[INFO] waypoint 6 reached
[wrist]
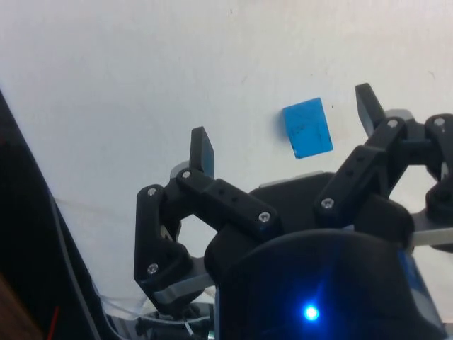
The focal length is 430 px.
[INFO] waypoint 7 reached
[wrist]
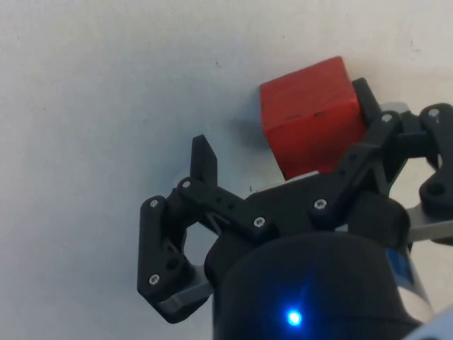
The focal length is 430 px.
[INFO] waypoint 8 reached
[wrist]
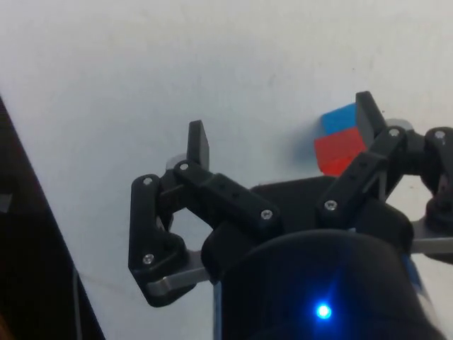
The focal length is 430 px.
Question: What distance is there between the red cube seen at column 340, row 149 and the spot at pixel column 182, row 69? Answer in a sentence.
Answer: A string stretched from the red cube seen at column 340, row 149 to the spot at pixel column 182, row 69 would measure 0.185 metres.

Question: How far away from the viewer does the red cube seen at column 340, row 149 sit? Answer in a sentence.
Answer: The image puts the red cube seen at column 340, row 149 at a depth of 0.390 metres.

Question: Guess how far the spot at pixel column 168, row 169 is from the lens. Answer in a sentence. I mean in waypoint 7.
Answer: The spot at pixel column 168, row 169 is at a depth of 0.300 metres.

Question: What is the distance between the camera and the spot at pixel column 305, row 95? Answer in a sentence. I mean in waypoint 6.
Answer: The camera sees the spot at pixel column 305, row 95 at a depth of 0.548 metres.

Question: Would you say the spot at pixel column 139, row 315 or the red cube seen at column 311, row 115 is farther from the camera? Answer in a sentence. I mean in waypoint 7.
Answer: Seen from the camera, of the spot at pixel column 139, row 315 and the red cube seen at column 311, row 115 the further one is the spot at pixel column 139, row 315.

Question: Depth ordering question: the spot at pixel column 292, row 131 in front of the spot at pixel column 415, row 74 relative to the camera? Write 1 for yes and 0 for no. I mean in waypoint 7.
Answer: 1

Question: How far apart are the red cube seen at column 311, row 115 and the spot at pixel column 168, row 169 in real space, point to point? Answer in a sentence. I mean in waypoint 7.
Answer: A straight line from the red cube seen at column 311, row 115 to the spot at pixel column 168, row 169 would be 0.125 metres long.

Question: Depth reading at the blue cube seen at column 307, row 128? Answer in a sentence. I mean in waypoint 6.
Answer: The camera is separated from the blue cube seen at column 307, row 128 by 0.526 metres.

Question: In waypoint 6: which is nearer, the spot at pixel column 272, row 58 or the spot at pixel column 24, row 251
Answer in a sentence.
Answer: Looking at the spot at pixel column 272, row 58 and the spot at pixel column 24, row 251, the camera sits closer to the spot at pixel column 272, row 58.

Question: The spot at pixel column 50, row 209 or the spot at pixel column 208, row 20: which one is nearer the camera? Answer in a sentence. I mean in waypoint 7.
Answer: Between the spot at pixel column 50, row 209 and the spot at pixel column 208, row 20, the one that comes first in depth is the spot at pixel column 208, row 20.

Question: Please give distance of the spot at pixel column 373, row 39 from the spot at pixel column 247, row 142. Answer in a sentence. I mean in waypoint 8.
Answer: The distance from the spot at pixel column 373, row 39 to the spot at pixel column 247, row 142 is 0.168 metres.

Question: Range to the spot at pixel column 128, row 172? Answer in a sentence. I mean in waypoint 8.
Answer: The distance between the lens and the spot at pixel column 128, row 172 is 0.530 metres.

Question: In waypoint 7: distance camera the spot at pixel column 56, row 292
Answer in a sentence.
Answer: The depth at the spot at pixel column 56, row 292 is 0.394 metres.

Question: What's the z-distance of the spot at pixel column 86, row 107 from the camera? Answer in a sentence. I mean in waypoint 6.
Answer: The spot at pixel column 86, row 107 lies at roughly 0.558 metres from the camera.

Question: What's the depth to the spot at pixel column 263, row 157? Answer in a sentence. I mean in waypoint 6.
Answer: The range from the camera to the spot at pixel column 263, row 157 is 0.620 metres.

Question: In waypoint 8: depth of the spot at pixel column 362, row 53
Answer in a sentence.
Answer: The spot at pixel column 362, row 53 appears at a camera distance of 0.428 metres.

